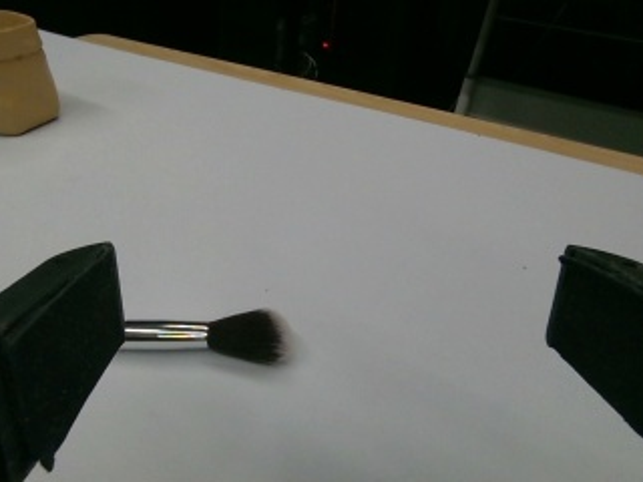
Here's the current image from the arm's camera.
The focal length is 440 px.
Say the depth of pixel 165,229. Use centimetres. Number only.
25.3

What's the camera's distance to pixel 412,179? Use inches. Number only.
12.6

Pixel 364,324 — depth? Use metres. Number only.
0.208

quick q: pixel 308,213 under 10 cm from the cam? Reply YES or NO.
NO

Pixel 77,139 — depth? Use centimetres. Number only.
33.3

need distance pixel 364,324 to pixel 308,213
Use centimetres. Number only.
9.4

